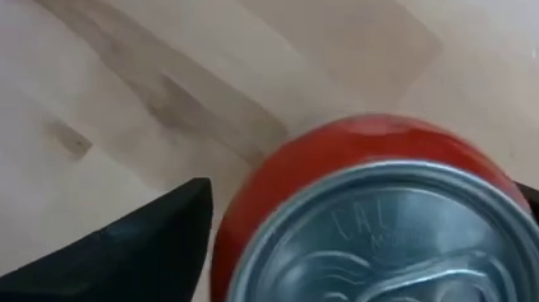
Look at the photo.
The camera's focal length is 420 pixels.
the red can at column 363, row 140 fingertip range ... 4.1 cm
